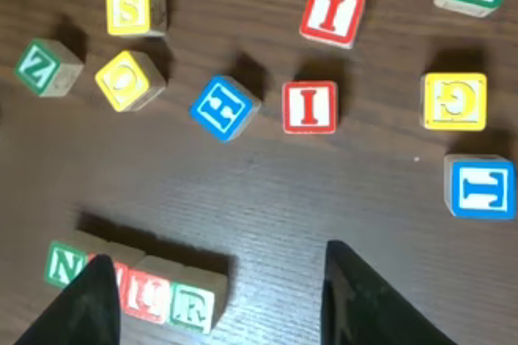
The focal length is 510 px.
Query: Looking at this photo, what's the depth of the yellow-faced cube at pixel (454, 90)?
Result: approx. 27.1 cm
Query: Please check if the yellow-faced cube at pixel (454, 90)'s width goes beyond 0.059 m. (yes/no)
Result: no
